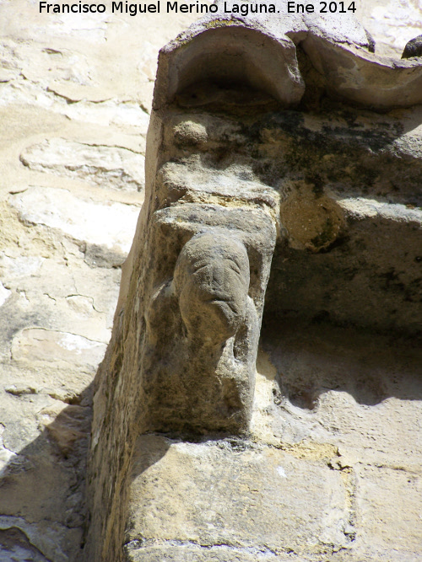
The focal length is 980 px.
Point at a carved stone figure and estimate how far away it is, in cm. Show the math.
Pixel: (202, 339)
Edges: (191, 427), (216, 230)
Size in the image = √((216 − 191)² + (427 − 230)²) = 199 px
Physical size ≈ 28.0 cm
Depth = focal length × physical size ÷ size in the image = 980 × 28.0 ÷ 199 = 137.9 cm
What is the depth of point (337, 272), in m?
1.545
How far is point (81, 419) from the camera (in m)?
1.781
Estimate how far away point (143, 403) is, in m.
1.380
